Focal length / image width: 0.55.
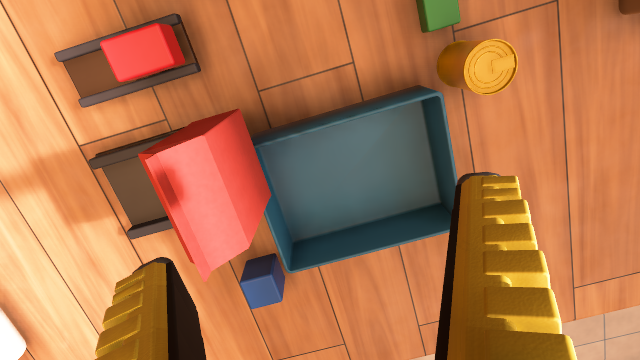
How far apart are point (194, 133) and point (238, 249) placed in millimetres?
108

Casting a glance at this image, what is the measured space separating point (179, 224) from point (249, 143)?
0.151 m

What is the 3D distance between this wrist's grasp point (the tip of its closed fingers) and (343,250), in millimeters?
355

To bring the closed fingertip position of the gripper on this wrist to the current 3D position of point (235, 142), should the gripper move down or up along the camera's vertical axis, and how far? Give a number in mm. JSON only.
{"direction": "up", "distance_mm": 64}

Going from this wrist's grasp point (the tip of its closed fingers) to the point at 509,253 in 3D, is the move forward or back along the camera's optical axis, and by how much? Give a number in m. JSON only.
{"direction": "back", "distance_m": 0.056}

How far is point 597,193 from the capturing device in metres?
0.534

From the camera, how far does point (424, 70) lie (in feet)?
1.538

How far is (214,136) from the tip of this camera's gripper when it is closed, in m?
0.204

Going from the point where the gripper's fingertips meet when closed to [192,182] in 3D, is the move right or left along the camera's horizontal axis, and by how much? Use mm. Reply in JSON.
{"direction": "left", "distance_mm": 101}

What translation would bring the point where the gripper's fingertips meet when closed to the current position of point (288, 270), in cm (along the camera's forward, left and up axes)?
(33.7, 4.1, -9.3)

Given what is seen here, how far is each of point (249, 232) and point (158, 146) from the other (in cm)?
10.8

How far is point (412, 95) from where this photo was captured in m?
0.418

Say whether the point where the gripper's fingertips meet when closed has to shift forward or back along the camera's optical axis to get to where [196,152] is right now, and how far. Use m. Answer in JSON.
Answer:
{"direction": "forward", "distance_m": 0.148}

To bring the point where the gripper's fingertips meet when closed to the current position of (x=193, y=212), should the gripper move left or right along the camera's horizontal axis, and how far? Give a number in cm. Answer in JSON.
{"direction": "left", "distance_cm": 10.1}

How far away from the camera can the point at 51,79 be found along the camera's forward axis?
463 mm

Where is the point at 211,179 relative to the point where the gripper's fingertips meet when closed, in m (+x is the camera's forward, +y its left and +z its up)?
(0.158, 0.089, 0.027)

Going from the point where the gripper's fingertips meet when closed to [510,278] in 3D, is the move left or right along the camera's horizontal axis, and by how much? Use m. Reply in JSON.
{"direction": "right", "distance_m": 0.041}

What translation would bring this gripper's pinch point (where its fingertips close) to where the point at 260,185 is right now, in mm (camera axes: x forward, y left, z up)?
(265, 66, 20)

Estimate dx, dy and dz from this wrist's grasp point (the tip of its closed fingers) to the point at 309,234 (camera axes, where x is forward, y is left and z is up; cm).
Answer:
(40.4, 1.5, -5.6)

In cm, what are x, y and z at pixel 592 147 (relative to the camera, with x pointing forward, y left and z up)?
(51.0, -38.6, 4.6)
